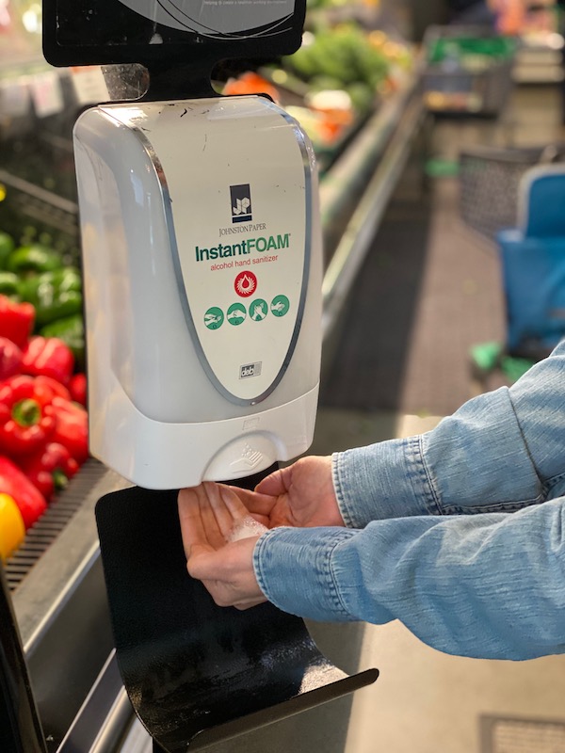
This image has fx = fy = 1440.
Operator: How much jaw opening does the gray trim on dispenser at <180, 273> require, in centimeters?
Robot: I'd put it at 7.8cm.
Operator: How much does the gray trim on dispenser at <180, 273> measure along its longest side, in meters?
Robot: around 0.174m
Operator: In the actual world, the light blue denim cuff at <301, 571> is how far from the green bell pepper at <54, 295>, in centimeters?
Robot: ~85.0cm
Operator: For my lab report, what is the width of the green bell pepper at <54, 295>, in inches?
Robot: Best guess: 2.7in.
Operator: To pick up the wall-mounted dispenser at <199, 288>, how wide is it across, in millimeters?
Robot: Probably around 136mm.
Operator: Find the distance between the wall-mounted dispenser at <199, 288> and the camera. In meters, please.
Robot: Close to 0.825m.
